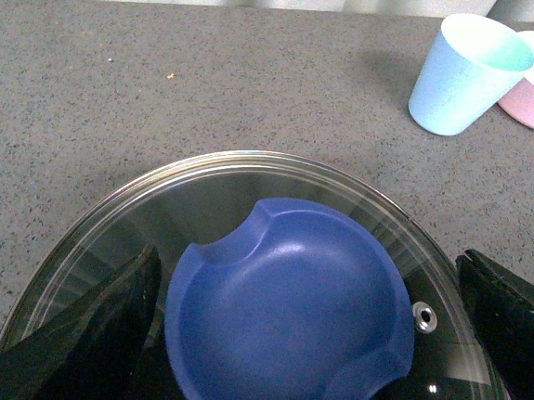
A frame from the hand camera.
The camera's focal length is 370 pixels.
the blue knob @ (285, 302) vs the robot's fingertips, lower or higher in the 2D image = Lower
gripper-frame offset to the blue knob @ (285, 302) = Left by 0.5 cm; down by 0.3 cm; back by 1.2 cm
